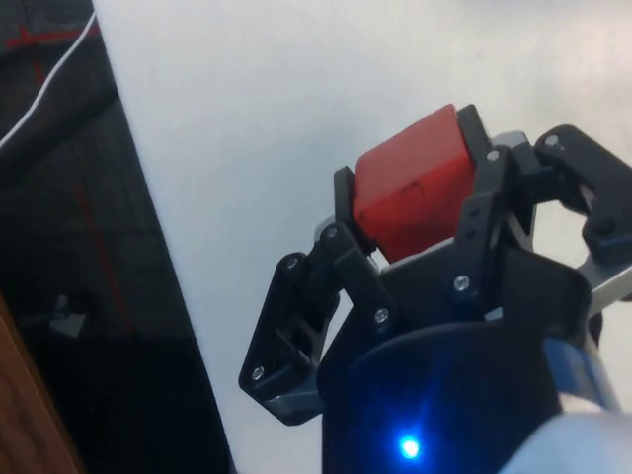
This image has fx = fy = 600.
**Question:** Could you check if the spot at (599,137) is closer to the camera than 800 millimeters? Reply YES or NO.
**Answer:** YES

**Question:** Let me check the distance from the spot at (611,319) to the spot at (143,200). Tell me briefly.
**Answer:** Close to 1122 millimeters.

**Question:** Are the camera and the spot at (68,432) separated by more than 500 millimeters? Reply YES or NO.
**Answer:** YES

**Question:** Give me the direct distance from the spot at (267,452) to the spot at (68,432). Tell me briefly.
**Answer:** Roughly 251 millimeters.

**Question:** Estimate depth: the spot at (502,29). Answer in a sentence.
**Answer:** The depth is 349 millimeters.

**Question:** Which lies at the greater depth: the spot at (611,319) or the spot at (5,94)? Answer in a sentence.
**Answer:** That would be the spot at (5,94).

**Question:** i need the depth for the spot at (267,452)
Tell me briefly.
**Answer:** Somewhere near 582 millimeters.

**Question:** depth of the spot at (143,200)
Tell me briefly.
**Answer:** 1374 millimeters or so.

